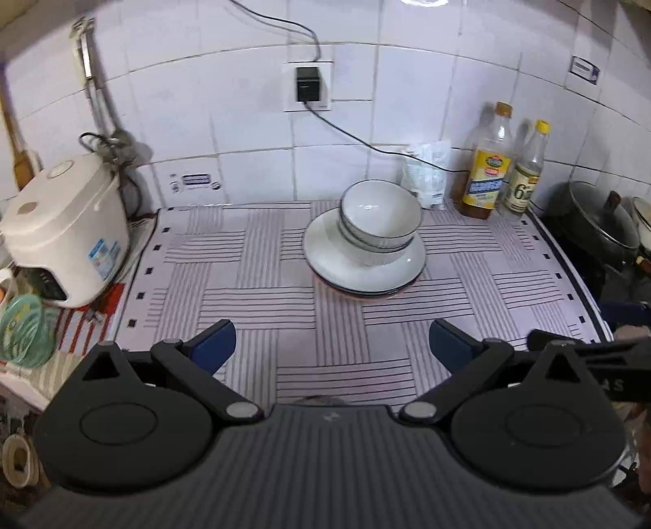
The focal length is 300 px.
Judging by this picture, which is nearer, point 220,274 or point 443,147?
point 220,274

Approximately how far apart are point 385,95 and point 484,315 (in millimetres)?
414

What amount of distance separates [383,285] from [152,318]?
36.8cm

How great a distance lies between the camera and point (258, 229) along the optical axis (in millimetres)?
570

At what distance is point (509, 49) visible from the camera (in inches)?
16.05

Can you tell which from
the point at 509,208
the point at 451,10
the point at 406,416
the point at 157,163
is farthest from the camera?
the point at 509,208

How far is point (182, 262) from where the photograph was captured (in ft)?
1.66

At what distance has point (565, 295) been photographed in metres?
0.46

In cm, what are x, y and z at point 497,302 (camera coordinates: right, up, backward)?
(28.9, -8.8, -45.5)

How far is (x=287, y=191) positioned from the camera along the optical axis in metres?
0.62

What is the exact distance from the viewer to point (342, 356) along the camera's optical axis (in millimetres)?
396

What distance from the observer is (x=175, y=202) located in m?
0.61

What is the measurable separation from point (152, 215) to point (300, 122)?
15.19 inches

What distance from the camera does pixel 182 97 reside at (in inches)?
17.66

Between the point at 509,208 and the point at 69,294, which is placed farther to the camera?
the point at 509,208

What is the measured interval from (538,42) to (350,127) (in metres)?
0.45

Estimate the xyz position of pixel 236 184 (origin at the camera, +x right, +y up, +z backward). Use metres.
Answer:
(-0.189, 0.136, -0.597)

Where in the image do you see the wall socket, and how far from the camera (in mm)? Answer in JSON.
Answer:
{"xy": [307, 85], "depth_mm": 400}

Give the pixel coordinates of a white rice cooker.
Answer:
[65, 227]
